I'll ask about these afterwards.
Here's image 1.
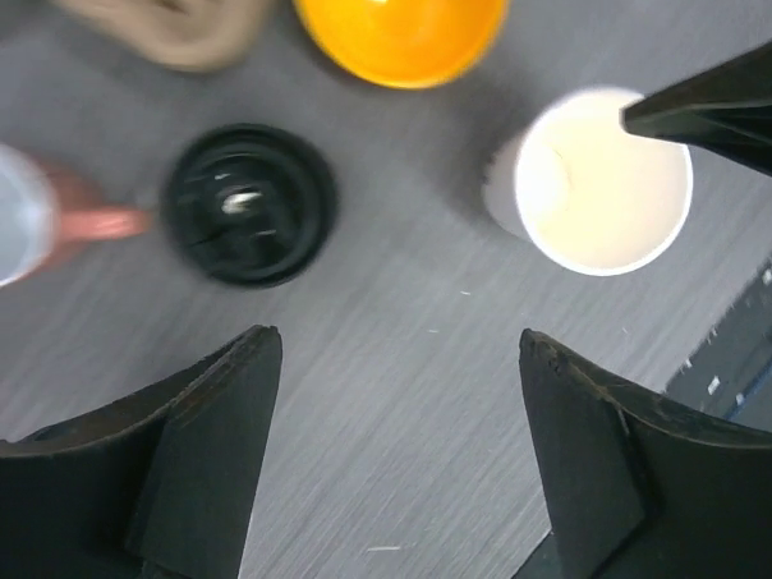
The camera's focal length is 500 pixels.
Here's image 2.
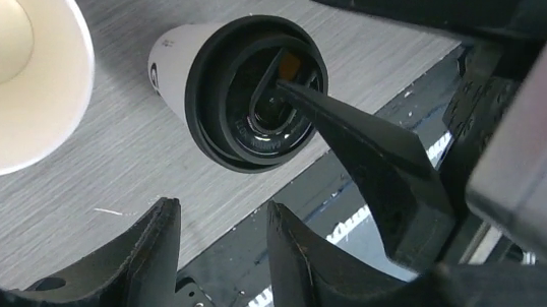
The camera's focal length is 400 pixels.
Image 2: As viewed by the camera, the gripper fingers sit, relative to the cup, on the right.
